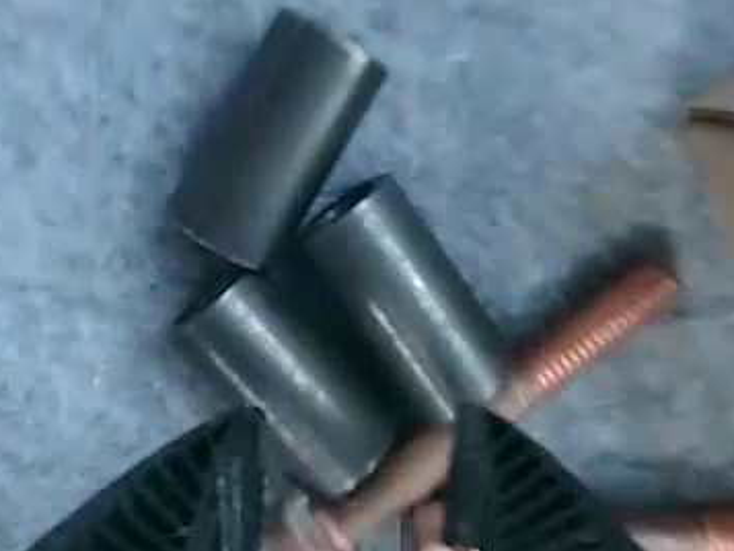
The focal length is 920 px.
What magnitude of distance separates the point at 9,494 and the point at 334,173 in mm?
73

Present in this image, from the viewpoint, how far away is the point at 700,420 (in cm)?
15.2

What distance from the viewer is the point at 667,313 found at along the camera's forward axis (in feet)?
0.486

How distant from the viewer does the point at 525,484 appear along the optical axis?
10.8 cm

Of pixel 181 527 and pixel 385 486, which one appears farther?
pixel 385 486

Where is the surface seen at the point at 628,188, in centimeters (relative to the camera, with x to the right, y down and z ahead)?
(4.0, -1.3, 14.3)

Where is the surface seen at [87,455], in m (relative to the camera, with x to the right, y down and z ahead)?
(-0.044, 0.029, 0.147)

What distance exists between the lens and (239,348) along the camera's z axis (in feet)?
0.423

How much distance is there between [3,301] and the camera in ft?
0.459

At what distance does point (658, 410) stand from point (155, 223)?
0.085 m

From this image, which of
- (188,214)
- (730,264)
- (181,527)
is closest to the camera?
(181,527)

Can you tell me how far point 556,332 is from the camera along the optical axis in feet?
0.472

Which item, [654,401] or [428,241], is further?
[654,401]

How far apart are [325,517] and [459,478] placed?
0.038 m

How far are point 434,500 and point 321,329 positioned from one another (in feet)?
0.107

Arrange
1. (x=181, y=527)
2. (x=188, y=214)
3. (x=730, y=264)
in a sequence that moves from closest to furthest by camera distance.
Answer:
1. (x=181, y=527)
2. (x=188, y=214)
3. (x=730, y=264)

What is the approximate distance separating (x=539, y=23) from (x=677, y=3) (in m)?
0.020

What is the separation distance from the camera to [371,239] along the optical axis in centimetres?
12.7

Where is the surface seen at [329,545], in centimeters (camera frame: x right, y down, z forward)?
(-0.6, 4.1, 14.1)

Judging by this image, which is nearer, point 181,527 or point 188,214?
point 181,527

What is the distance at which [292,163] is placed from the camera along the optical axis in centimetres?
12.4

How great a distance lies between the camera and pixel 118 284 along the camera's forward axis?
141 millimetres
